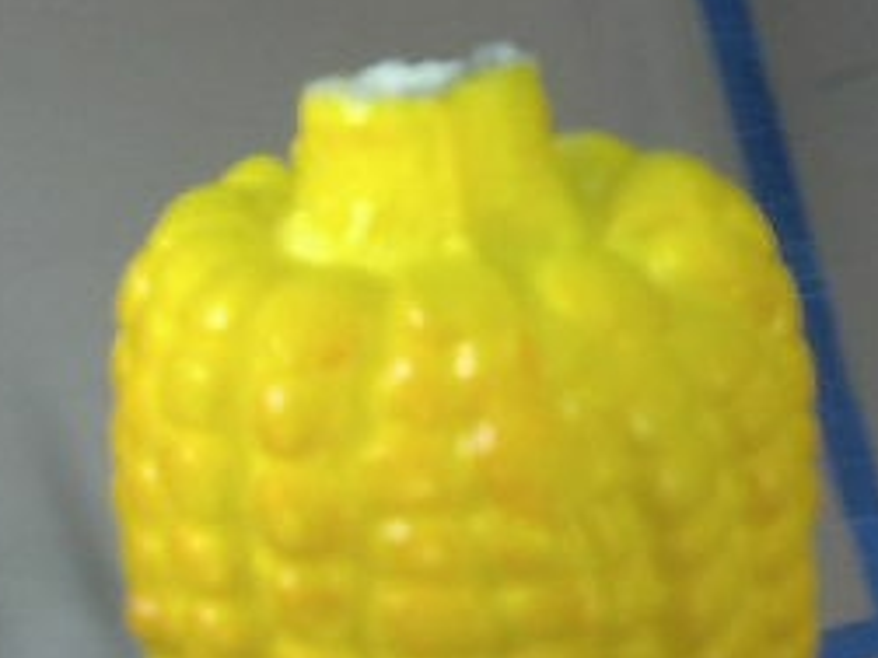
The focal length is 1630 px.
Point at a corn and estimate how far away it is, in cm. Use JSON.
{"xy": [466, 376], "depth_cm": 9.3}
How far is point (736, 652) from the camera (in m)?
0.10
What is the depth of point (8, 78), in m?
0.34
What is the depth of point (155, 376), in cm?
10.1
